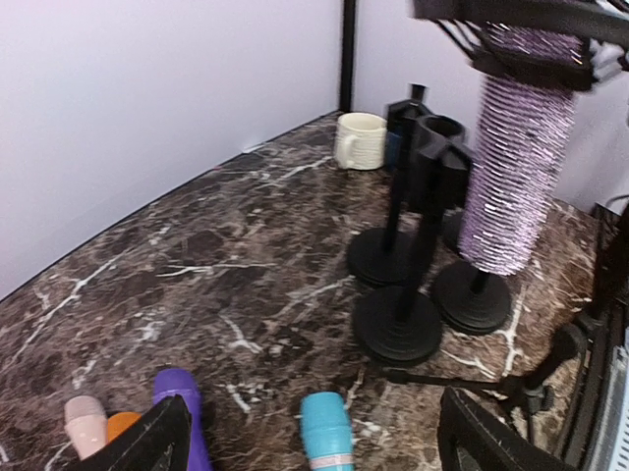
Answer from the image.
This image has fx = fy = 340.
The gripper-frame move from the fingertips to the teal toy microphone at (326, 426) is 1.4 cm to the right, 16.7 cm down and 10.8 cm forward.
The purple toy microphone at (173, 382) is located 24.6 cm from the end effector's fingertips.
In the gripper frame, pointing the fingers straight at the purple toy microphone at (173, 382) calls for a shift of 13.0 cm to the left and 15.5 cm down.
